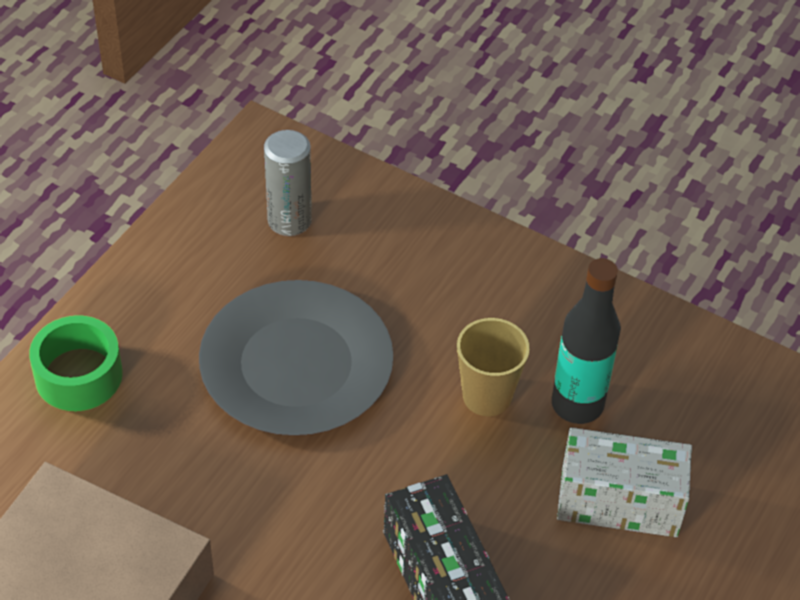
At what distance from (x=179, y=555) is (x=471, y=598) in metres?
0.29

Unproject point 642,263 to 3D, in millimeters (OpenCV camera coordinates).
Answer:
(465, -70, 3249)

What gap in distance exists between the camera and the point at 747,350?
1.95 meters

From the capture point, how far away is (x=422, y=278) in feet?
6.57

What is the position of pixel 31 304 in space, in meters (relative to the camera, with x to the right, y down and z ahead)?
(-0.684, 0.008, 3.143)

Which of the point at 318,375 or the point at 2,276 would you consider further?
the point at 2,276

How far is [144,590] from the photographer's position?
5.416 feet

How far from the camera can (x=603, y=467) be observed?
5.737ft

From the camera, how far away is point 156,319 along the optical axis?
1952 millimetres

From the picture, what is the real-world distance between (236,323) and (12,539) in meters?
0.39

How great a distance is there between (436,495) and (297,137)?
47.8 centimetres

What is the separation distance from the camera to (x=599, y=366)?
1.80 m

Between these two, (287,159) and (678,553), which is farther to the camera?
(287,159)

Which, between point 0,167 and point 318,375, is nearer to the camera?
point 318,375

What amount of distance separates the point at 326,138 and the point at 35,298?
1.19 metres

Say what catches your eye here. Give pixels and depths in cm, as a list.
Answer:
- bottle (588,348): 177.0 cm

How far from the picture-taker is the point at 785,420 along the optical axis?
188.8cm

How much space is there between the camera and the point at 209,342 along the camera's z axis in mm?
1914
